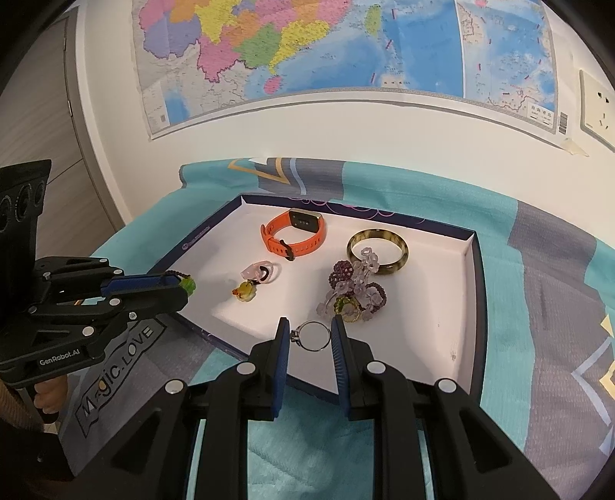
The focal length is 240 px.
The orange watch at (302, 219) has a width of 6.7 centimetres.
The estimated depth of the orange watch at (302, 219) from the camera is 26.6 centimetres.
